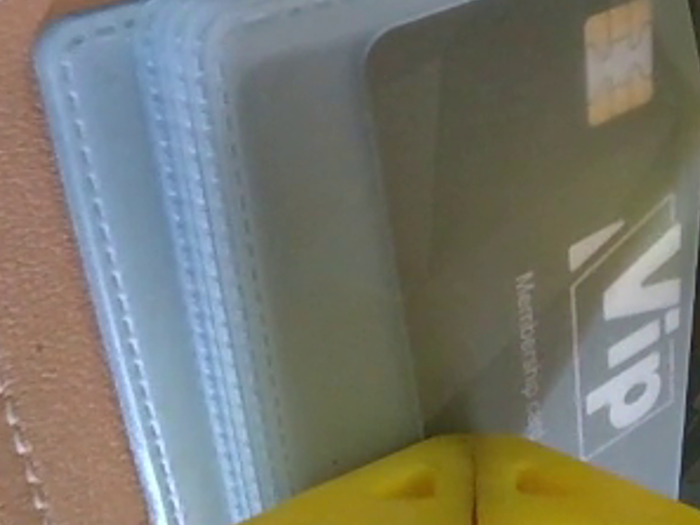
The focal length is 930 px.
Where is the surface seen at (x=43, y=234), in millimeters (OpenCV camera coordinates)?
(-23, -2, 73)

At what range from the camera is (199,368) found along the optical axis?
0.080m

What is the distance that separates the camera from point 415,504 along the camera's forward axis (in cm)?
7.9

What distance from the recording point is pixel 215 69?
65mm

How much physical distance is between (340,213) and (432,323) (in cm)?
1.6

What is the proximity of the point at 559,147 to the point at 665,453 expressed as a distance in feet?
0.161

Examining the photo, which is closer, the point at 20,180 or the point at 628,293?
the point at 20,180

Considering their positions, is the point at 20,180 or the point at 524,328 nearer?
the point at 20,180

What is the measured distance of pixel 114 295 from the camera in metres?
0.076

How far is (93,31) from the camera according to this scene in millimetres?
67

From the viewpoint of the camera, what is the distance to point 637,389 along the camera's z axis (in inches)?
4.14

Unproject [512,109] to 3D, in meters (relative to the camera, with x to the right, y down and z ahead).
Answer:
(0.014, -0.013, 0.079)

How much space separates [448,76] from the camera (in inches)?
2.94

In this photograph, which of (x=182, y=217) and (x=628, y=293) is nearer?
(x=182, y=217)

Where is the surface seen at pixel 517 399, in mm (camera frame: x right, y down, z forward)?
(17, 14, 95)

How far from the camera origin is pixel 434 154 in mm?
77

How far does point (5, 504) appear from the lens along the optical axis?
0.267ft

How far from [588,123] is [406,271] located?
0.073ft

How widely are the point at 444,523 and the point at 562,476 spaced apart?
1.3 centimetres
